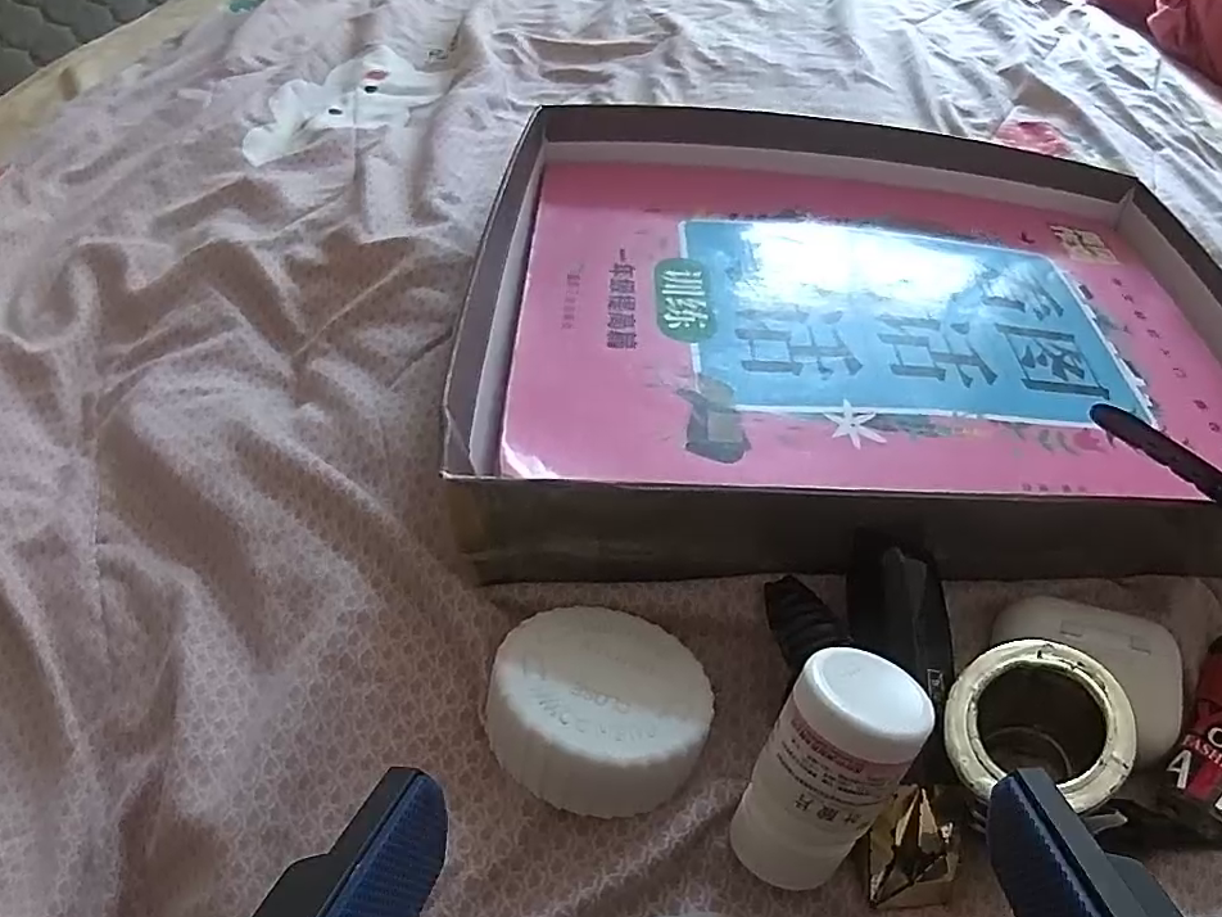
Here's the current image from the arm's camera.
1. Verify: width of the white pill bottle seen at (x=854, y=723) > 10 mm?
Yes.
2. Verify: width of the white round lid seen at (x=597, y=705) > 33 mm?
Yes.
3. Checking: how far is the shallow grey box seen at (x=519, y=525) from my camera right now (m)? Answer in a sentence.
The shallow grey box seen at (x=519, y=525) lies at roughly 0.182 m from the camera.
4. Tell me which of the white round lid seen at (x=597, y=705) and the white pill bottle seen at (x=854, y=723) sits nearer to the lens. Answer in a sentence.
Looking at the white round lid seen at (x=597, y=705) and the white pill bottle seen at (x=854, y=723), what sits nearer the lens is the white pill bottle.
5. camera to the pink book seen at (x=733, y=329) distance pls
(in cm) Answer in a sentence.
The depth of the pink book seen at (x=733, y=329) is 26.1 cm.
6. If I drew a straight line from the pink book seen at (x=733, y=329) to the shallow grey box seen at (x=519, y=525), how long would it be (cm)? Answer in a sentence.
Taking depth into account, the pink book seen at (x=733, y=329) and the shallow grey box seen at (x=519, y=525) are 11.8 cm apart.
